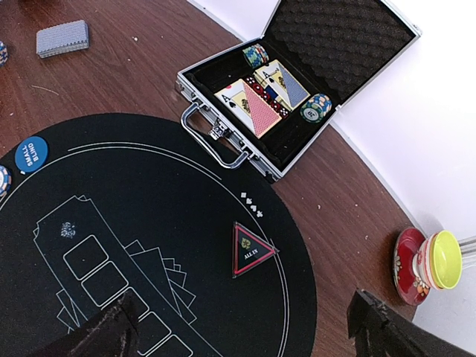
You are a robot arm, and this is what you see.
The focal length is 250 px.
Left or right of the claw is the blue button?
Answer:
Left.
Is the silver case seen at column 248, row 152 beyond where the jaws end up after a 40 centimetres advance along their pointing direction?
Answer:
No.
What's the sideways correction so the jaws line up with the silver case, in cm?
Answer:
Right 0.7 centimetres.
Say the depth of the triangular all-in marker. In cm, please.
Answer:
30.4 centimetres.
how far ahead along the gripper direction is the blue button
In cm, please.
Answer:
16.5 centimetres.
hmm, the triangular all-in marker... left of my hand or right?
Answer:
Right.
